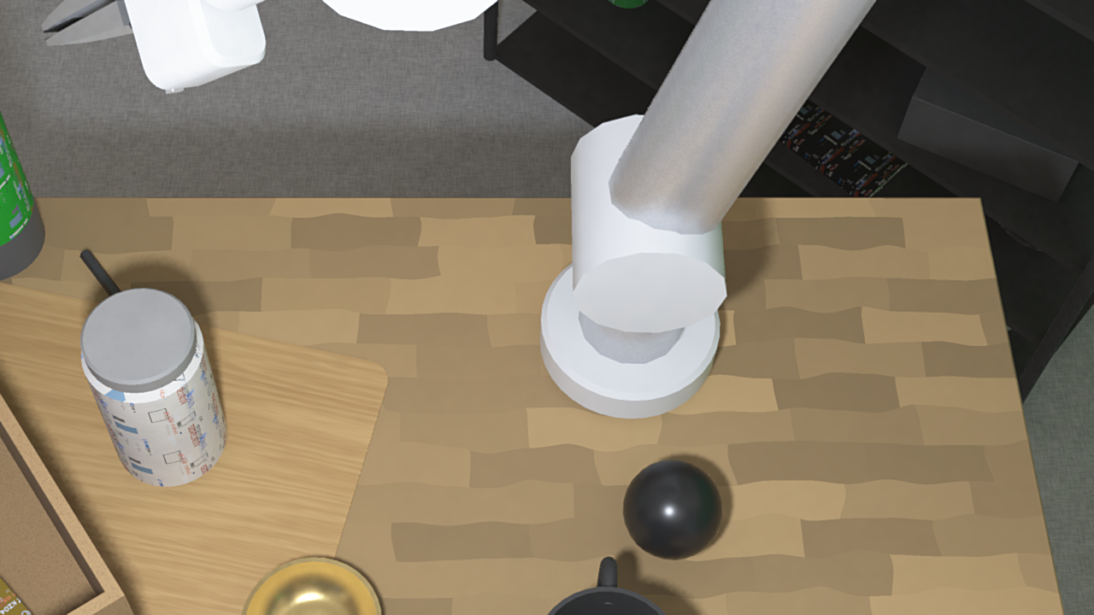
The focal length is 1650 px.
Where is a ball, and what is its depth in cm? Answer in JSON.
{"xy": [673, 509], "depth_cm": 106.6}
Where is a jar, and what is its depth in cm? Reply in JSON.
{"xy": [154, 386], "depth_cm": 101.0}
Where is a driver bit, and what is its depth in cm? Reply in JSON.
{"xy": [99, 272], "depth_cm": 120.4}
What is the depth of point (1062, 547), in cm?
191.4
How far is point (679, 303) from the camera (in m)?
1.054
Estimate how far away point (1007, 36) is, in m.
1.707
